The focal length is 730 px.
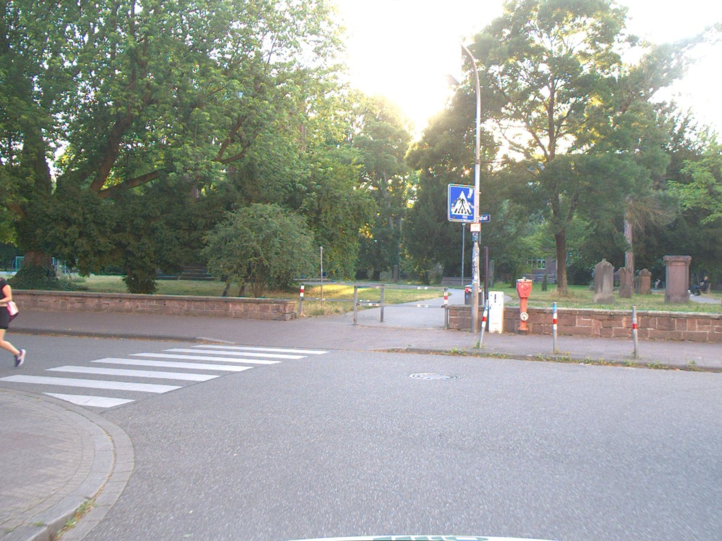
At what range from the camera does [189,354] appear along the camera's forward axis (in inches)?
515

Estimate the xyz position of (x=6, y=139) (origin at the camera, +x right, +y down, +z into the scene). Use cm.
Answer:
(-1062, -373, 2228)

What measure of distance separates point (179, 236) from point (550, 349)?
14016 mm

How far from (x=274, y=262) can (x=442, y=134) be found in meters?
15.3

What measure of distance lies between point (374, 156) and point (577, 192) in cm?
4383

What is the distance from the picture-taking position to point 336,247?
104 feet

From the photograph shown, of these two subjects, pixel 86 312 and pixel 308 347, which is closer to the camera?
pixel 308 347

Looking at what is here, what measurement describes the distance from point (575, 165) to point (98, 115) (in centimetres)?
1912

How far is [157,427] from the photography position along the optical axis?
7193 millimetres

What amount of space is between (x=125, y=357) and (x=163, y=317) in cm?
710

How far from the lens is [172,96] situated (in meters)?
24.9

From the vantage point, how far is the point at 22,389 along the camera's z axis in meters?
9.63

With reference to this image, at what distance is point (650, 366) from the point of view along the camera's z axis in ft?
39.3

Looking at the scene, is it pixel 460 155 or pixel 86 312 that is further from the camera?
pixel 460 155

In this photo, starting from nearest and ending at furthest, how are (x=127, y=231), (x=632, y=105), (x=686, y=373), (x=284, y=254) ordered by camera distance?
(x=686, y=373), (x=284, y=254), (x=127, y=231), (x=632, y=105)

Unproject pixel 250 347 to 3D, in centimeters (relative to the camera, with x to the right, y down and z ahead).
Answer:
(-215, 144, 1429)

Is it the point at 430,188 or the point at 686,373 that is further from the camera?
the point at 430,188

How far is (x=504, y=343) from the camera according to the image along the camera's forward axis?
1469 centimetres

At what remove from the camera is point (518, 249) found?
6442 centimetres

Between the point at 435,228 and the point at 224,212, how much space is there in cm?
3752

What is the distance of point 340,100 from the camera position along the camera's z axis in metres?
22.8

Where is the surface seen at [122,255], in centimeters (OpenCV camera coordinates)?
(-767, -46, 2384)

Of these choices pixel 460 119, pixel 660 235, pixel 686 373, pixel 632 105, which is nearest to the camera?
pixel 686 373
